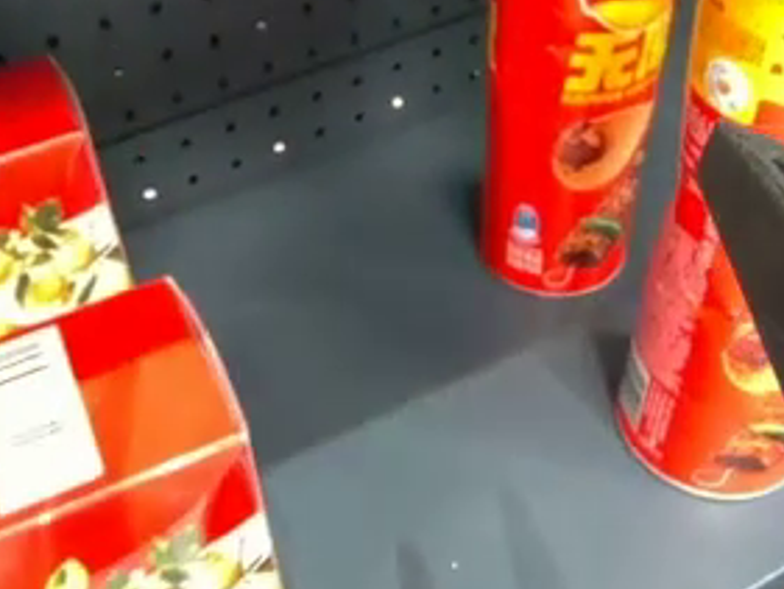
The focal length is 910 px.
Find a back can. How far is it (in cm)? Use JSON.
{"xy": [581, 20], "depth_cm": 32.2}
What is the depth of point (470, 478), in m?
0.34
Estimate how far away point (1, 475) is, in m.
0.20
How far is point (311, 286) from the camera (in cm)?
42.7
